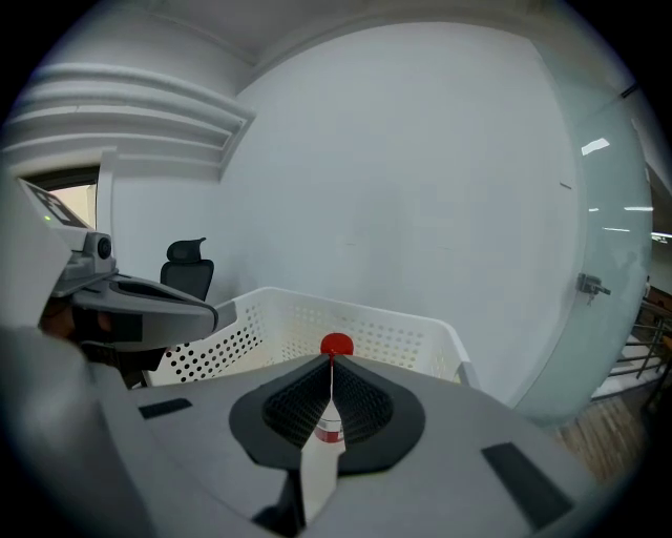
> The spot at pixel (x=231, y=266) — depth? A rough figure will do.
around 1301 millimeters
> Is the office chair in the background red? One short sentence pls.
No, the chair is black.
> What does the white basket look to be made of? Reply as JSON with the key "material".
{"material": "plastic"}
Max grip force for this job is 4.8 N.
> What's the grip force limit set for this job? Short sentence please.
The grip force limit is 4.8 N.
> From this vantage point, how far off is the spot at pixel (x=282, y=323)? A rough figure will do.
around 335 millimeters
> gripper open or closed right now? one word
Closed
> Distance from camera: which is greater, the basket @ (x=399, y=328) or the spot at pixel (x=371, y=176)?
the spot at pixel (x=371, y=176)
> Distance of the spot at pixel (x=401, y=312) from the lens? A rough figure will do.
around 716 millimeters
